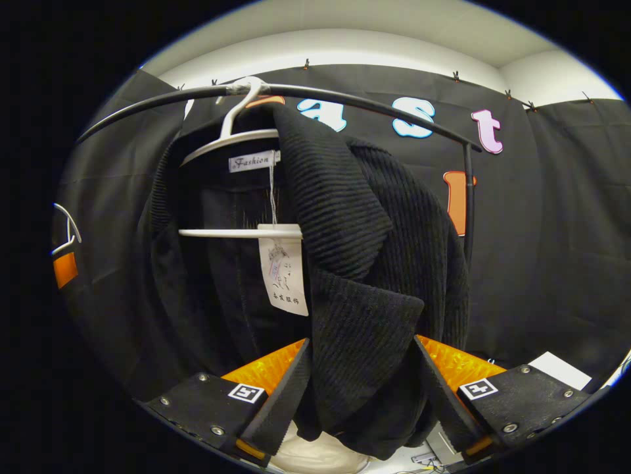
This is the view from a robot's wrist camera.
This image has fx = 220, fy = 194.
Does the spot at pixel (186, 182) appear closer to the camera than the jacket @ (357, 276) in this picture?
no

What's the straight distance from the spot at pixel (419, 122) over to the jacket @ (357, 276)?
0.305m

please estimate depth for the spot at pixel (397, 120)
0.740m

depth of the spot at pixel (354, 317)
0.110m

How far back from the lens is the spot at pixel (279, 356)?
0.113m

Who's closer to the camera, the spot at pixel (419, 122) or the spot at pixel (319, 185)?
the spot at pixel (319, 185)

